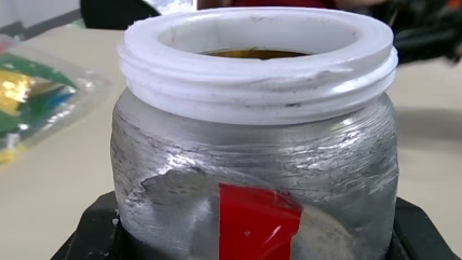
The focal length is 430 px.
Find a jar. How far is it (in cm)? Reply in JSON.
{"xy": [255, 167], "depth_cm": 5.8}
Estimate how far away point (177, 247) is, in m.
0.067
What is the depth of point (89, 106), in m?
0.439
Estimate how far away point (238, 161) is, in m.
0.058
